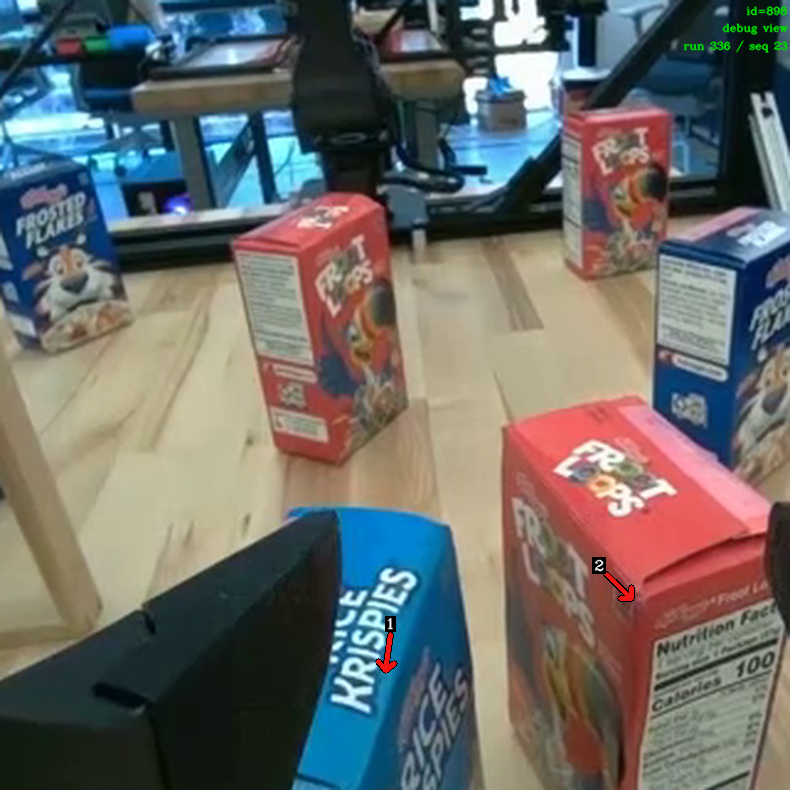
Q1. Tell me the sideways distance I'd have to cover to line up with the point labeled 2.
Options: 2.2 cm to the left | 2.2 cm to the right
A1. 2.2 cm to the right

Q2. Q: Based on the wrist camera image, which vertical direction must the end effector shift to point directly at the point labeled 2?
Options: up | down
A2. down

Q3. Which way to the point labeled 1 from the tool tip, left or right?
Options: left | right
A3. left

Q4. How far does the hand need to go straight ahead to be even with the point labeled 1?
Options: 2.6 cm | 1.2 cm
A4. 2.6 cm

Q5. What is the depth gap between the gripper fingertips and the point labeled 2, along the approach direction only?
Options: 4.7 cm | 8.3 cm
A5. 4.7 cm

